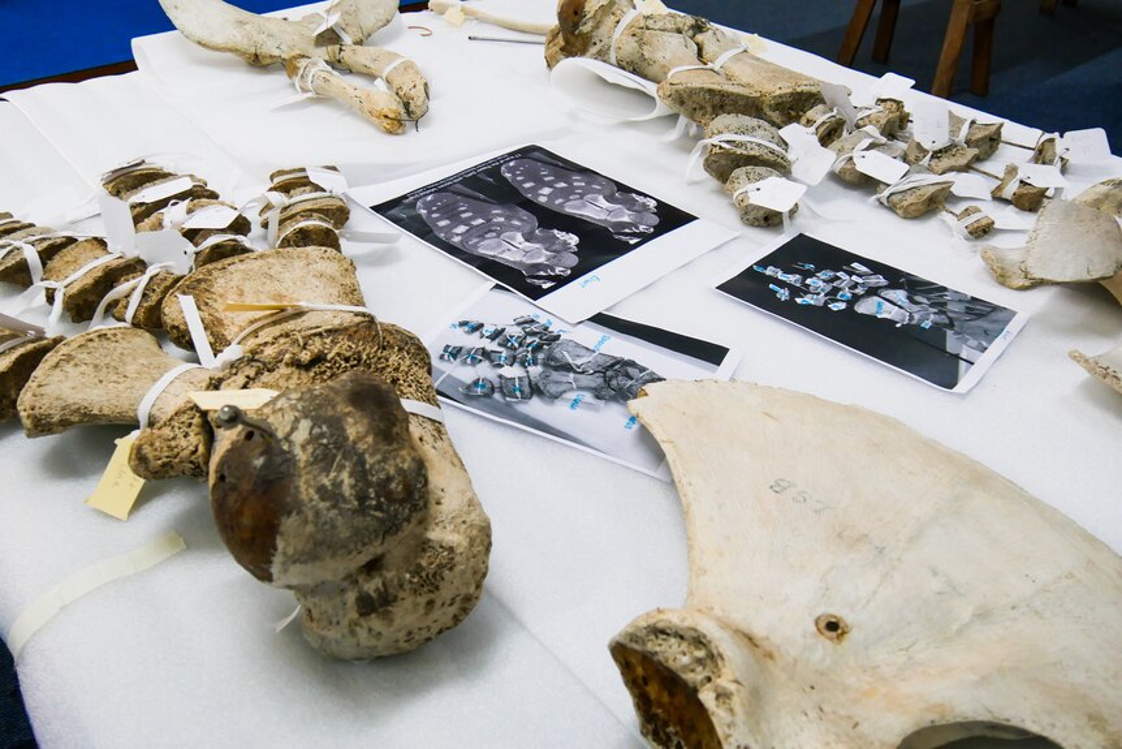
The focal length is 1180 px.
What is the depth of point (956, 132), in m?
1.170
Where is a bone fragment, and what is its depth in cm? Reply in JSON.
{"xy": [102, 382], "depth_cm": 78.7}
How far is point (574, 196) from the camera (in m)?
1.105
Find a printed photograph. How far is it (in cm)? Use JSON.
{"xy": [531, 219], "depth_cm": 106.5}
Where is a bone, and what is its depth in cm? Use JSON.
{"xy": [258, 287], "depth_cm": 83.4}
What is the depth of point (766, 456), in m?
0.733
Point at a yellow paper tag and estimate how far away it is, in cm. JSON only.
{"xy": [232, 397], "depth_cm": 68.9}
